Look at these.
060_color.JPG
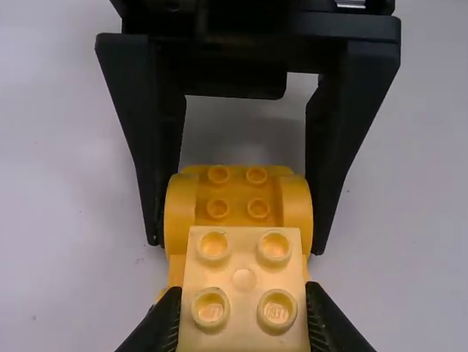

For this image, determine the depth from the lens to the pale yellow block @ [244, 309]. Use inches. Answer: ~3.2 in
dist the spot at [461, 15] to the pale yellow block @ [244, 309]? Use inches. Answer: ~12.1 in
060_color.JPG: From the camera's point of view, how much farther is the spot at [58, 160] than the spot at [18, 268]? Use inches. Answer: ~1.3 in
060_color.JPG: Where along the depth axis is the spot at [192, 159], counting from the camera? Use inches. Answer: ~7.0 in
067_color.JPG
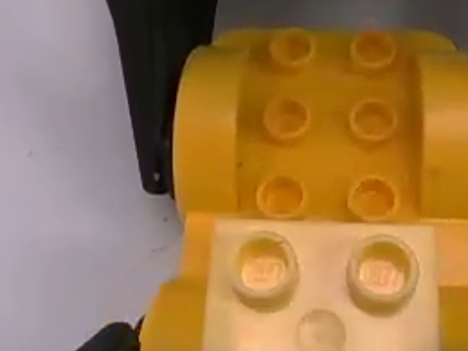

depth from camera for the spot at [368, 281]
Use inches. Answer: ~3.9 in
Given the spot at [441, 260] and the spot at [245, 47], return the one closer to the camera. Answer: the spot at [441, 260]
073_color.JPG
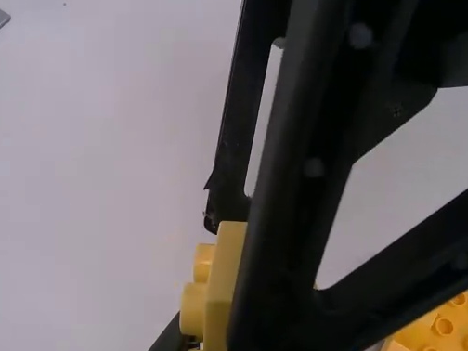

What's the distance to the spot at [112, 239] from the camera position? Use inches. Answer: ~8.7 in
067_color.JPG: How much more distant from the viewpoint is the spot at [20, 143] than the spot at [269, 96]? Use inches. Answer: ~1.3 in
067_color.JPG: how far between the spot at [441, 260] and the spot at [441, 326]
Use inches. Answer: ~0.7 in
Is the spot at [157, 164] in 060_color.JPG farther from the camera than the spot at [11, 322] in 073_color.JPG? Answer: nope
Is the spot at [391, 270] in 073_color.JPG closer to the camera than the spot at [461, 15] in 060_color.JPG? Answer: yep
